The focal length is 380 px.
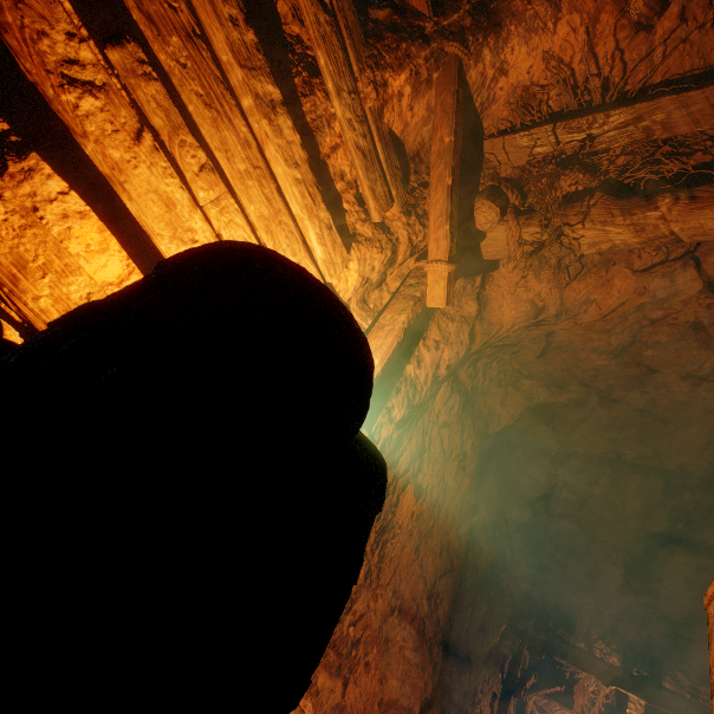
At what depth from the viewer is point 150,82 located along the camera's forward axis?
146 cm

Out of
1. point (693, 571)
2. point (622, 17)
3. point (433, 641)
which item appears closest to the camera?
point (622, 17)

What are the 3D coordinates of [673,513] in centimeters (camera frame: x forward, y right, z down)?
(606, 507, 250)

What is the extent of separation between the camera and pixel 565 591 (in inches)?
323

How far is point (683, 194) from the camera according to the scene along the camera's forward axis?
2578 mm

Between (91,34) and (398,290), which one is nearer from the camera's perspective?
(91,34)

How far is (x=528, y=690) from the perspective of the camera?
901 cm

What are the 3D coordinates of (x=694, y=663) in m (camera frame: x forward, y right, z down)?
(7.08, 6.28, 5.69)

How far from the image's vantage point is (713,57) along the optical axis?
2.51 meters

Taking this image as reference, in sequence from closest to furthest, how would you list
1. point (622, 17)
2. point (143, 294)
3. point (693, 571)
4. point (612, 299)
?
point (143, 294)
point (622, 17)
point (612, 299)
point (693, 571)

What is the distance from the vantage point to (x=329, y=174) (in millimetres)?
2535

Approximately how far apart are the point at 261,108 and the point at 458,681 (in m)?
8.96

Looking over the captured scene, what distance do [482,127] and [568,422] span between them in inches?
176

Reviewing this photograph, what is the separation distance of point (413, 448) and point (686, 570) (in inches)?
230

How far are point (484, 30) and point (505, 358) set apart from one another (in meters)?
3.72

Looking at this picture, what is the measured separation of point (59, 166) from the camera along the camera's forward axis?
160 cm

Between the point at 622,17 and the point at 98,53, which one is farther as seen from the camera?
the point at 622,17

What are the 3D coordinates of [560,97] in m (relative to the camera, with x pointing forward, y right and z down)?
(2.98, 1.64, -2.09)

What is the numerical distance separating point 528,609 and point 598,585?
1859mm

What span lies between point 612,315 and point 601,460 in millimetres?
3699

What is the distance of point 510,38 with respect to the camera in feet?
8.70

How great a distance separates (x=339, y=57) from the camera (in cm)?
226

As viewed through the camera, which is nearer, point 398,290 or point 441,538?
point 398,290
